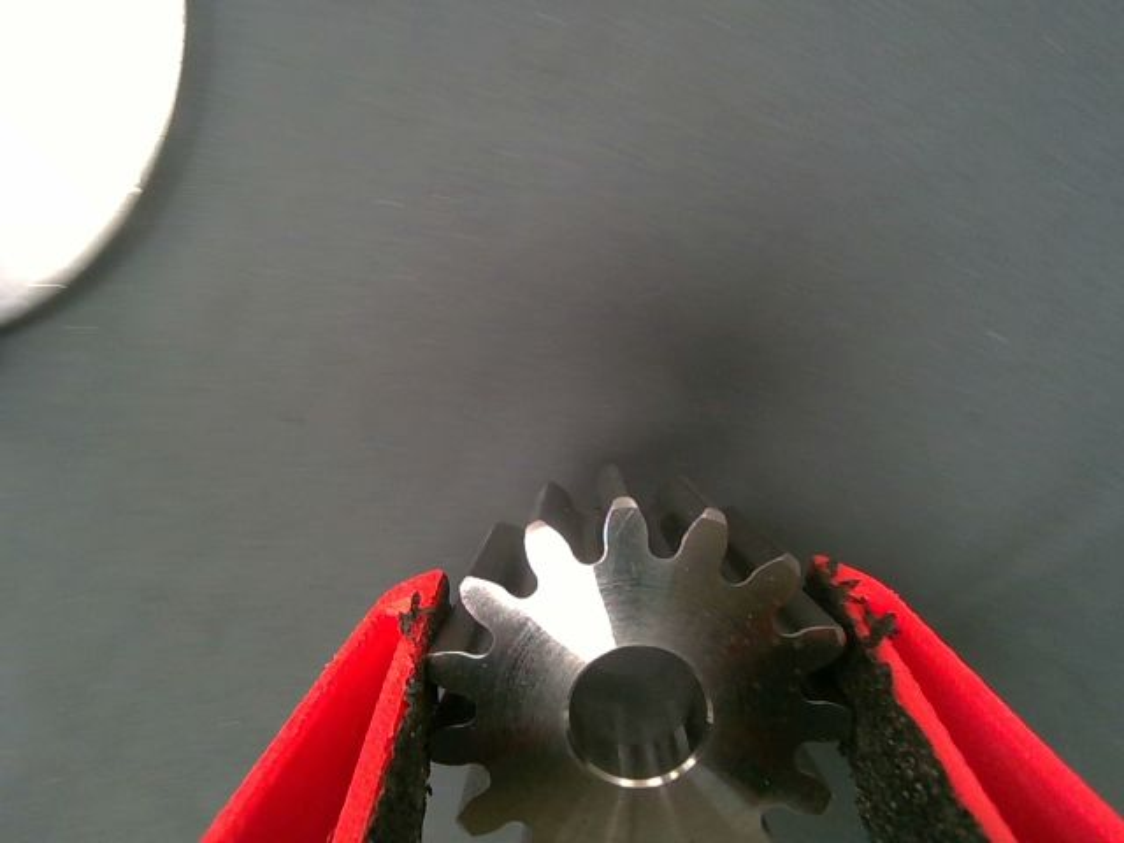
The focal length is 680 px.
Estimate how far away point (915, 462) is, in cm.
16.3
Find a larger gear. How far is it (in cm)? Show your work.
Location: (641, 685)
Edges: (429, 657), (833, 657)
Size in the image = 833 − 429 = 404 px
Real size ≈ 4.6 cm
Distance from the camera = focal length × real size / size in the image = 680 × 4.6 / 404 = 7.7 cm
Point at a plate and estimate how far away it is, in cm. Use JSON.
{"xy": [71, 141], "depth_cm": 12.9}
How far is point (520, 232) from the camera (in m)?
0.148
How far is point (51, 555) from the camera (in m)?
0.160
